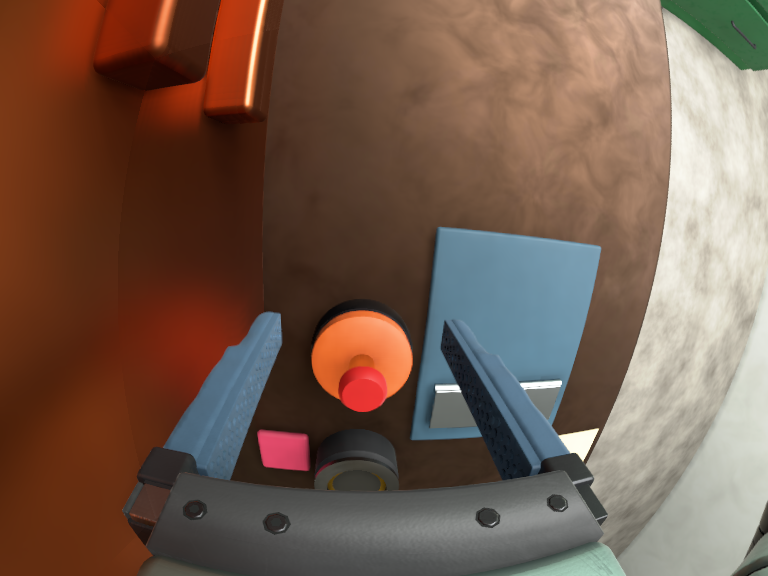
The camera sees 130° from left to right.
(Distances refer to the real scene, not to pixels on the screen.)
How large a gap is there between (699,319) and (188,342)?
2391 mm

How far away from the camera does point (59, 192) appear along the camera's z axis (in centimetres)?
5.9

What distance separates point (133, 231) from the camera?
0.325ft

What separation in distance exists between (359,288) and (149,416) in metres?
0.27

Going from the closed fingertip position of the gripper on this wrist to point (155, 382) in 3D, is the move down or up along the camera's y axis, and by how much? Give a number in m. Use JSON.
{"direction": "down", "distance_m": 0.018}

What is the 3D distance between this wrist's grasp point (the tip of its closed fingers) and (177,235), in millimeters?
101

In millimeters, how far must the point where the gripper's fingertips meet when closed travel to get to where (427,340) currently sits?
223

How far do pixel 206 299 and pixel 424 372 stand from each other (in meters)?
0.28

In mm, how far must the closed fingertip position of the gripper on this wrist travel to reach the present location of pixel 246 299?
126

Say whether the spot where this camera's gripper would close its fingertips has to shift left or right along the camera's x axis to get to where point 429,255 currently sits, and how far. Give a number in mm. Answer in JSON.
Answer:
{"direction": "right", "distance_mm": 59}

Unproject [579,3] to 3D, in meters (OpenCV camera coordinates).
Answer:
(0.251, -0.365, 0.274)

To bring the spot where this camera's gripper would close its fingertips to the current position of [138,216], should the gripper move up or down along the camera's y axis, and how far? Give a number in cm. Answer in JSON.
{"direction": "up", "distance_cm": 4.8}

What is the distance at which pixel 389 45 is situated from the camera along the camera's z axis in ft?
0.95

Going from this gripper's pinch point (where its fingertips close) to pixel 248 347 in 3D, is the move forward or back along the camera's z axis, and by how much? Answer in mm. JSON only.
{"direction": "back", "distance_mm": 44}

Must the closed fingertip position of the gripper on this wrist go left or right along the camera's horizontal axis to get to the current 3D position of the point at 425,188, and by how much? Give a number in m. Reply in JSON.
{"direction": "right", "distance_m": 0.053}

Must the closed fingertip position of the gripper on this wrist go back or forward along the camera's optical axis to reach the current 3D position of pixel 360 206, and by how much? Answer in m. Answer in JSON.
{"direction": "forward", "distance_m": 0.172}

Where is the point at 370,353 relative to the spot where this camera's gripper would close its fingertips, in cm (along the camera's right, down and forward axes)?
(-0.3, 4.4, 16.9)

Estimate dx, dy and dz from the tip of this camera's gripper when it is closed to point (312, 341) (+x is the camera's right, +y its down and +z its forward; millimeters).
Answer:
(-66, 35, 189)

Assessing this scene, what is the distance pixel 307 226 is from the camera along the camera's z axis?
34.0 cm

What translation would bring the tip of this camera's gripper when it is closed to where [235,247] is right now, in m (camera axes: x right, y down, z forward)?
(-0.091, -0.049, 0.049)
